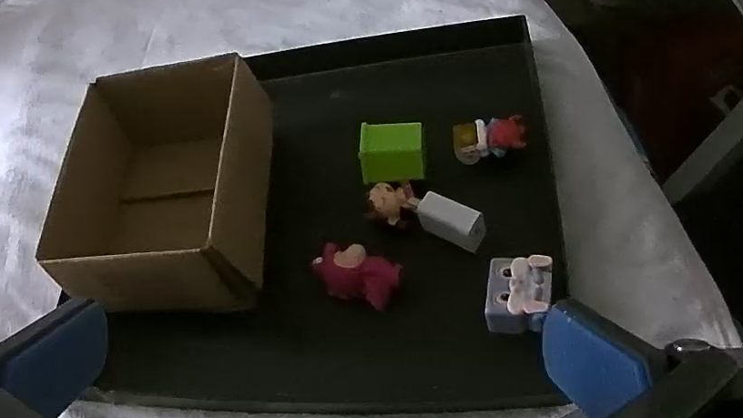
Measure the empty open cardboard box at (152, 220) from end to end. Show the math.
True span ~ 18.9 cm
Endpoints: (148, 311), (161, 66)
Span in the image = sqrt((161 - 148)**2 + (311 - 66)**2) = 245 px
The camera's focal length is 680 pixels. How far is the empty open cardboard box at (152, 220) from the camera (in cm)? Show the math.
Distance from the camera = focal length * true span / span in the image = 680 * 18.9 / 245 = 52.5 cm
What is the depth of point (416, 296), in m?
0.451
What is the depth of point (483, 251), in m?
0.455
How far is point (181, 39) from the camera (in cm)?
73.2
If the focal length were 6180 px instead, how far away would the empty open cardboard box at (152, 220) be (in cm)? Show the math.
Distance from the camera = focal length * true span / span in the image = 6180 * 18.9 / 245 = 476.7 cm
